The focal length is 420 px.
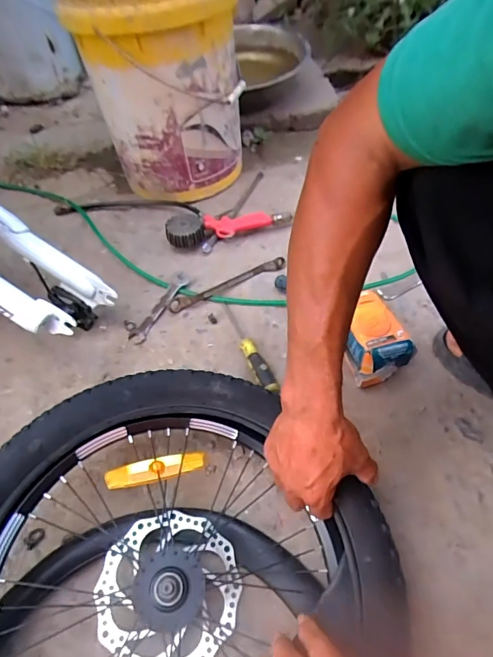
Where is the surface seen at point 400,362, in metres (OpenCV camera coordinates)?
(0.217, 0.049, 0.587)

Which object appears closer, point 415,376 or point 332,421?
point 332,421

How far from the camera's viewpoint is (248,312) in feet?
2.37

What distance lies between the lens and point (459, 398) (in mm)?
591

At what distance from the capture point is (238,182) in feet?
3.05

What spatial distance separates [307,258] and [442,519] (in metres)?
0.37

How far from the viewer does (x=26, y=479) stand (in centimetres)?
43.1

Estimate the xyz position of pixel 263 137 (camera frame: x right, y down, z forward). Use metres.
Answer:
(0.043, -0.492, 1.076)

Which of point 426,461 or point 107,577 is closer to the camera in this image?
point 107,577

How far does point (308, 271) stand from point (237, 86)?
2.085 ft

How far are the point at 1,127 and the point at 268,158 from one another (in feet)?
2.72

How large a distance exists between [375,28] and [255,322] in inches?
52.53

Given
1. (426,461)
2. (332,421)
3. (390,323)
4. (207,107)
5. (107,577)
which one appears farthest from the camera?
(207,107)

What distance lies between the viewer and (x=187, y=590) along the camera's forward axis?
391 mm

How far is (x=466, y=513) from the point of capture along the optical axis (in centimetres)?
50.2

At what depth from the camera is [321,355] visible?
14.22 inches

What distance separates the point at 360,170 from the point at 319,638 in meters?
0.39

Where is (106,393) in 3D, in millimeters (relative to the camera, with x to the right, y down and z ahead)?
(-160, 74, 477)

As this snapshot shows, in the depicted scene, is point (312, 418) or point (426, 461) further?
point (426, 461)

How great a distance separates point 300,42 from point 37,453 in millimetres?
1368

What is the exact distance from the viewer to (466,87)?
9.26 inches

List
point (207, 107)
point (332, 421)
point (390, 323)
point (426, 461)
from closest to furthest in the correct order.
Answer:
1. point (332, 421)
2. point (426, 461)
3. point (390, 323)
4. point (207, 107)

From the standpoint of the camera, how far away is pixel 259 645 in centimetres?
43.7
